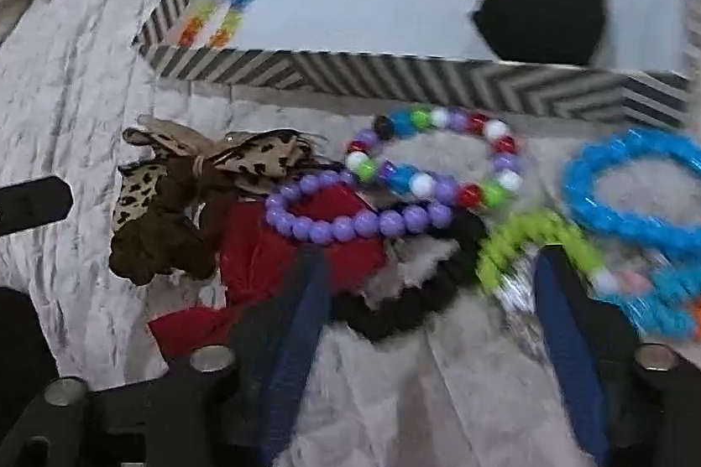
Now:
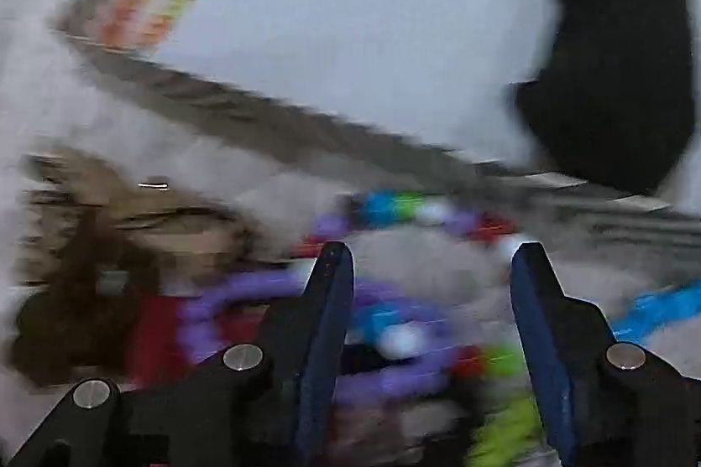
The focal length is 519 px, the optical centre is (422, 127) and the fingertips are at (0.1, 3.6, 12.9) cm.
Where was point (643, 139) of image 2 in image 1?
[571, 37]
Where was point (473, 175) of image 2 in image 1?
[458, 77]
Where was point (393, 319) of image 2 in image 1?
[413, 175]
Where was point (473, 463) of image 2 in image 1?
[475, 268]
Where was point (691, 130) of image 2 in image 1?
[606, 29]
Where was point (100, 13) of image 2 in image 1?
[170, 34]
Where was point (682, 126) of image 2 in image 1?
[600, 28]
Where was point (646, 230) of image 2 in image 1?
[579, 93]
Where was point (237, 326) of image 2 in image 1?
[306, 209]
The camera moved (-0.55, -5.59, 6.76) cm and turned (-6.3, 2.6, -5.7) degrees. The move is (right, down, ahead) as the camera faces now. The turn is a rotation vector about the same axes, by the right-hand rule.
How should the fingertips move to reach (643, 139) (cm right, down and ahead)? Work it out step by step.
In image 1: (571, 37)
Lens distortion: large, but it mostly cancels out here
With the camera's turn undone = (571, 37) rotated by (6.3, -2.6, 5.7) degrees = (560, -7)
Shift in y = -7 - 139 = -146 px
Pixels from centre = -7 - 127 = -134 px
Depth = (focal length * move down - pixels from centre * move ahead) / shift = (519 * (-5.59) - (-134) * 6.76) / (-146) = (-2901.21 - (-905.84)) / (-146) = -1995.37 / (-146) = 13.7 cm
Right of the camera ≈ 6.2 cm
Down from the camera ≈ 0.3 cm
From the fingertips = (right, down, depth) - fingertips = (6.2, 0.3, 13.7) - (0.1, 3.6, 12.9) = (6.1, -3.3, 0.8) cm
Between the fingers? no
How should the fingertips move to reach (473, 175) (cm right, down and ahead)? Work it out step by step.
In image 1: (458, 77)
Lens distortion: small
With the camera's turn undone = (458, 77) rotated by (6.3, -2.6, 5.7) degrees = (443, 22)
Shift in y = 22 - 175 = -153 px
Pixels from centre = 22 - 127 = -105 px
Depth = (focal length * move down - pixels from centre * move ahead) / shift = (519 * (-5.59) - (-105) * 6.76) / (-153) = (-2901.21 - (-709.8)) / (-153) = -2191.41 / (-153) = 14.3 cm
Right of the camera = (x - centre x) * depth / focal length = (473 - 422) * 14.3 / 519 = 1.4 cm
Down from the camera = (y - centre y) * depth / focal length = (175 - 127) * 14.3 / 519 = 1.3 cm
From the fingertips = (right, down, depth) - fingertips = (1.4, 1.3, 14.3) - (0.1, 3.6, 12.9) = (1.3, -2.3, 1.4) cm
Between the fingers? no
